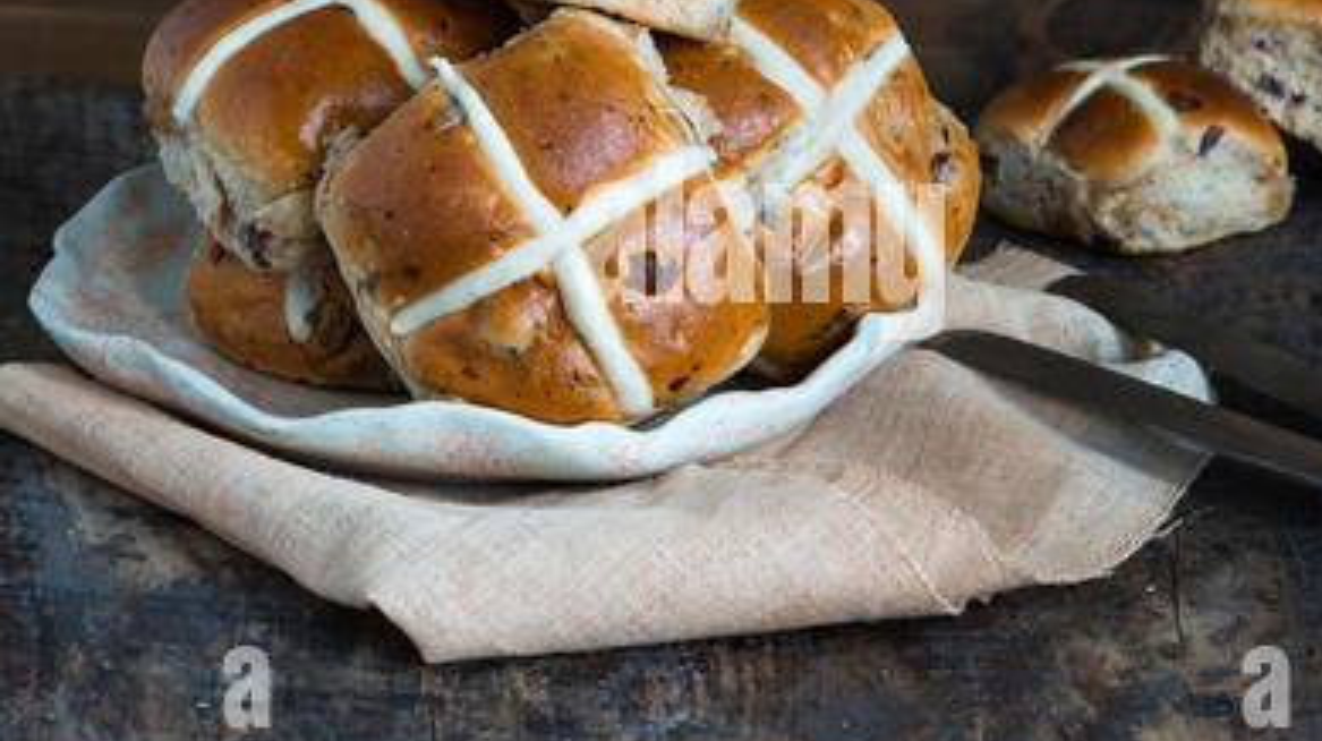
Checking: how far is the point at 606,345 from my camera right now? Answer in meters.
0.524 meters
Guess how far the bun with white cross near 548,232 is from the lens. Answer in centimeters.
51.9 centimeters
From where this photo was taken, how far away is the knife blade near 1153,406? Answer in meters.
0.548 meters
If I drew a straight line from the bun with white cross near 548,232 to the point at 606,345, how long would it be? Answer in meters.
0.025 meters
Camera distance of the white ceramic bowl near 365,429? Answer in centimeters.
52.5 centimeters
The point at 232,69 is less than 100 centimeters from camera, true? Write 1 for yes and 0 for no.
1
